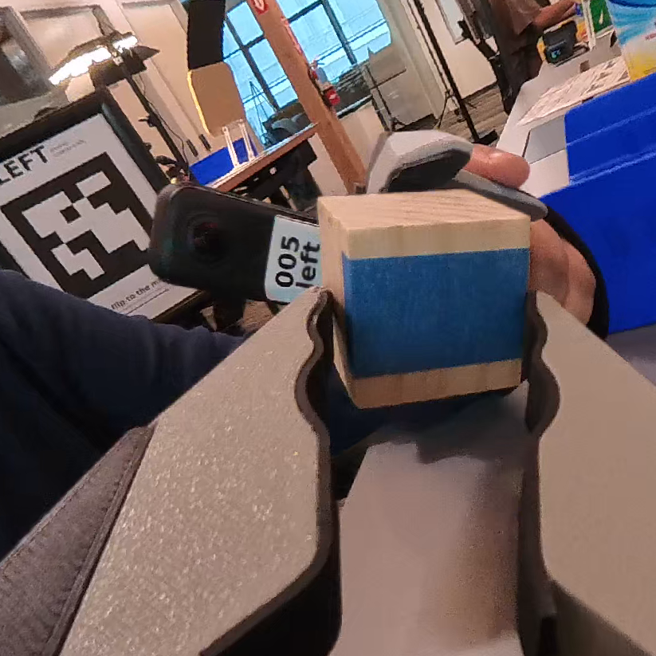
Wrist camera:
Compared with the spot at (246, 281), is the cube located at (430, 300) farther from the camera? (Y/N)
N
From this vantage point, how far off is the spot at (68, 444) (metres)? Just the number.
0.463
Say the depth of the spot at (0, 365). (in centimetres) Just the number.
45.8
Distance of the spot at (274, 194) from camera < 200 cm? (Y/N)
N
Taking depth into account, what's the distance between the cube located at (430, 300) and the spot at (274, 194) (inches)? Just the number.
110.3
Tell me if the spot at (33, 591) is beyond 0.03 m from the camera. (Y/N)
Y
